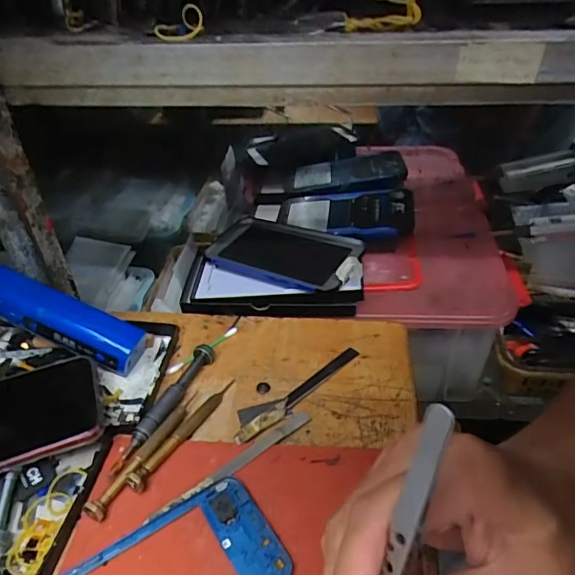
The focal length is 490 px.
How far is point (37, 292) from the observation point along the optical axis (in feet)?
1.255

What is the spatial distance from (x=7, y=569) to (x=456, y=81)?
39.4 centimetres

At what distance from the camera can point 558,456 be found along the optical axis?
0.234 m

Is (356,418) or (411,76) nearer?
(411,76)

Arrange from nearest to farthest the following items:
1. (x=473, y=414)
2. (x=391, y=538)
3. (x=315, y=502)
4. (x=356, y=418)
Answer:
(x=391, y=538) < (x=315, y=502) < (x=356, y=418) < (x=473, y=414)

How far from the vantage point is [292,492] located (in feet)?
1.024

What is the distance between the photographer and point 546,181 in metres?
0.636

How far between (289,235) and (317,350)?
17.0cm

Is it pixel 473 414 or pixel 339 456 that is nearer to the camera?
pixel 339 456

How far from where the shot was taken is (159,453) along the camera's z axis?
1.081 ft

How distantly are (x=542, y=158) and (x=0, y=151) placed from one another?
59.1cm

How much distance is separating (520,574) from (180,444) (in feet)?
0.737

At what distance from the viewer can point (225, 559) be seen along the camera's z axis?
0.282 meters

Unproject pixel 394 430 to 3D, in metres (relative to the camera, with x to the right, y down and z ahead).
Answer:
(0.076, 0.102, 0.349)

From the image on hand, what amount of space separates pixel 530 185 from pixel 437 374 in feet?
0.958

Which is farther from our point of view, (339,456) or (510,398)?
(510,398)

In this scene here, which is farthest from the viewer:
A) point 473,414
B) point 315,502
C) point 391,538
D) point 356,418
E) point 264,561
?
point 473,414

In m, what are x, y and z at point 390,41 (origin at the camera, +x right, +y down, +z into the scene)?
(0.061, -0.147, 0.293)

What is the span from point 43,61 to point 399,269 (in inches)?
14.61

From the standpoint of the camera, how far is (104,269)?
0.618 metres

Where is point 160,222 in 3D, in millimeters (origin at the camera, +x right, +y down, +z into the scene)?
(-190, -97, 734)

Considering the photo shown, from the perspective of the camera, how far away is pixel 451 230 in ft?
1.896

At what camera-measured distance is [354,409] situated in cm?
36.6
